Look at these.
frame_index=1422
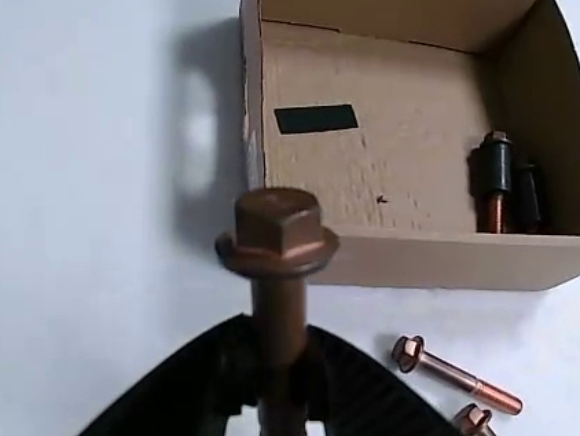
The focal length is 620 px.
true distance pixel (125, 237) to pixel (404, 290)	15.2 centimeters
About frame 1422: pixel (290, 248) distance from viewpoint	10.0 centimeters
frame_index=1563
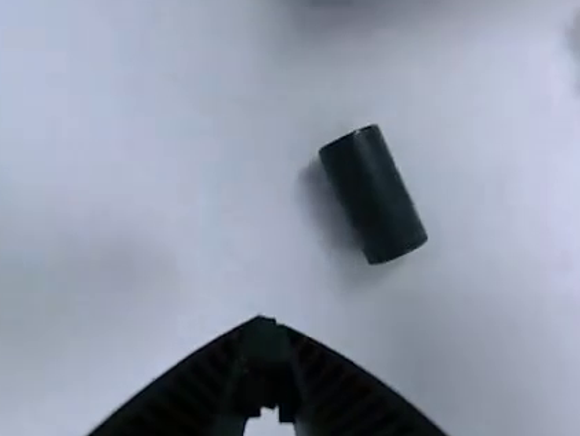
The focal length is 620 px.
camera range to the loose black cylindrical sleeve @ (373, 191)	16.3 centimeters
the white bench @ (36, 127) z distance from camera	18.1 centimeters
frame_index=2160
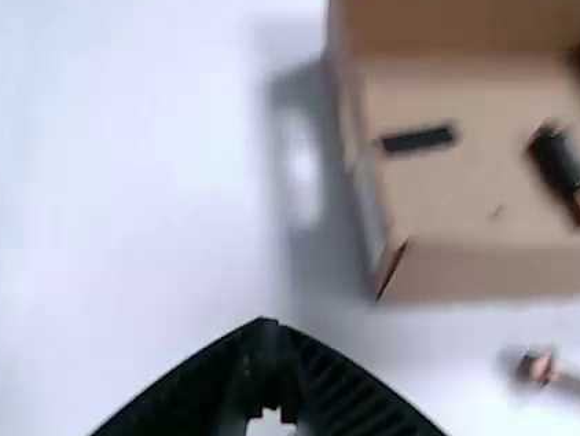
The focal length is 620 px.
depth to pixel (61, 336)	28.3 centimeters
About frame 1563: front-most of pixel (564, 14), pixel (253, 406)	Pixel (253, 406)
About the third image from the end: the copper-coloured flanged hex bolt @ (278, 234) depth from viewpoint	9.8 centimeters
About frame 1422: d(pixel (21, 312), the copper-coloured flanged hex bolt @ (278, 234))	23.0 centimeters
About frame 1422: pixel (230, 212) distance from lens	34.1 centimeters
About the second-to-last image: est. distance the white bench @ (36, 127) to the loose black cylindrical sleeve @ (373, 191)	9.7 centimeters
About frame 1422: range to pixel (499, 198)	37.5 centimeters
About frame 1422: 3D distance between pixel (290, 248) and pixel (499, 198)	30.3 centimeters
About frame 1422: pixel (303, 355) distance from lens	11.2 centimeters
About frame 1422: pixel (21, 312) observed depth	28.9 centimeters
